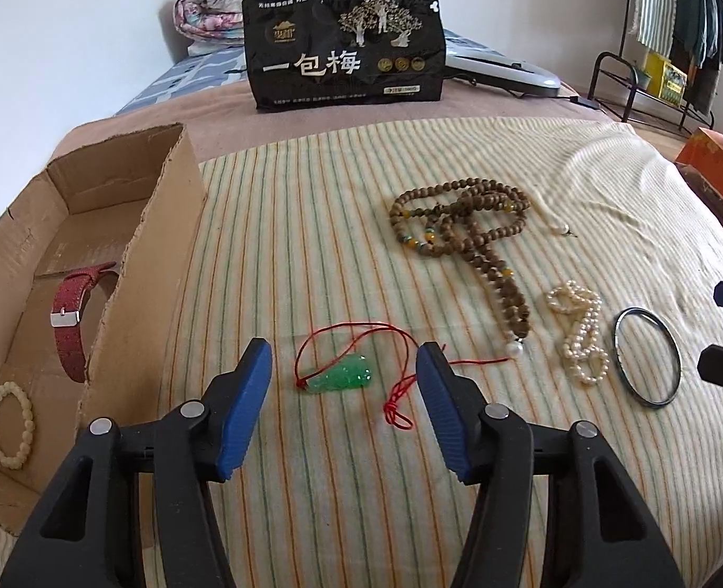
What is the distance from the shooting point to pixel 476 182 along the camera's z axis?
0.715ft

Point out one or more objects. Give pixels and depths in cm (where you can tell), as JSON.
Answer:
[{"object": "striped blanket", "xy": [286, 248], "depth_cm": 19.0}, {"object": "pale bead bracelet", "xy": [10, 425]}, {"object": "cardboard box", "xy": [149, 269], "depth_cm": 12.6}, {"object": "green jade pendant", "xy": [342, 379], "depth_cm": 14.2}, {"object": "red watch strap", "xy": [71, 316], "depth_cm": 9.3}, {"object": "brown bead necklace", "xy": [465, 232]}]

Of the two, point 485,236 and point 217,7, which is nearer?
point 485,236

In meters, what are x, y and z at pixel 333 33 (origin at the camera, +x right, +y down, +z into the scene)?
(-0.027, -0.290, 0.276)

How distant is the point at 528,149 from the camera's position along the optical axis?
0.266 metres

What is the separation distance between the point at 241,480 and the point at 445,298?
0.132 metres

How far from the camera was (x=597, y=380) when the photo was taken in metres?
0.133

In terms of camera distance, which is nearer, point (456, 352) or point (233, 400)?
point (233, 400)

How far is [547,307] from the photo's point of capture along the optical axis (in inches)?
6.44

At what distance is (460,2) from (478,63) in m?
1.338

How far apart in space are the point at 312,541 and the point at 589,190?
320 mm

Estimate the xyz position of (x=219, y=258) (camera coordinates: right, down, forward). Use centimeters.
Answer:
(-8.7, -2.1, 18.6)

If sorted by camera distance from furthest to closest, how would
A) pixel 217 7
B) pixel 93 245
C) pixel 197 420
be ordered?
pixel 217 7, pixel 93 245, pixel 197 420

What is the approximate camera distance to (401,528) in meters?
0.104

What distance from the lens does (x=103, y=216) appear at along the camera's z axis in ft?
0.674

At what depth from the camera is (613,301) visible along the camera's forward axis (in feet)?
0.535

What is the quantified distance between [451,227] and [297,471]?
0.163 metres

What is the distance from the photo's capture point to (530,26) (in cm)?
115.1
